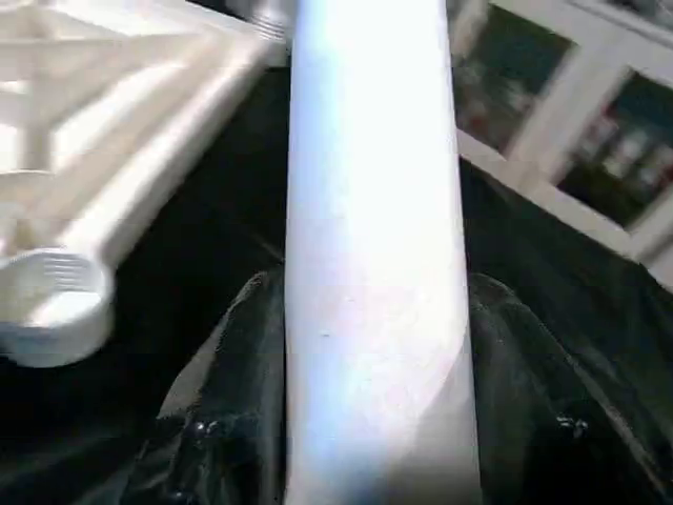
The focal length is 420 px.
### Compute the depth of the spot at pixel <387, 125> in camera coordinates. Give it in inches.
3.9 inches

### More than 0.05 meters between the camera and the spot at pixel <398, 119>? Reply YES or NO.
YES

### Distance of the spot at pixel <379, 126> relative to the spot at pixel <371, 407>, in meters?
0.063 meters

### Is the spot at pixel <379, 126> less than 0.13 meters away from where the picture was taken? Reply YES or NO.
YES

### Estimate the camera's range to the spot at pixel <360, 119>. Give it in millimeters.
99 millimeters

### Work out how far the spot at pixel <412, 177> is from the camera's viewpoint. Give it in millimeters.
97 millimeters

